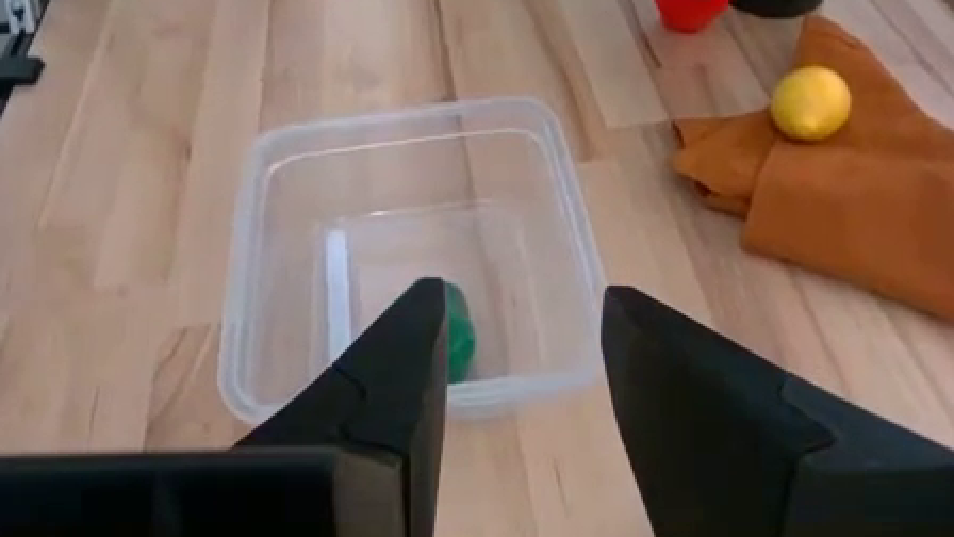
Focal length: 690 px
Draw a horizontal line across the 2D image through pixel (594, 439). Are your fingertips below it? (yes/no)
No.

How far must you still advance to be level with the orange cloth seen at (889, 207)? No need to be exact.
Close to 24 cm.

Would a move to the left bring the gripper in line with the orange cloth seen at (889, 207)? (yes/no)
No.

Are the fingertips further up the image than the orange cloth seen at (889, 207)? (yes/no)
No.

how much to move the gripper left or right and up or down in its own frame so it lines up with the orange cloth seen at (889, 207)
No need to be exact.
Move the gripper 22 cm to the right and 7 cm down.

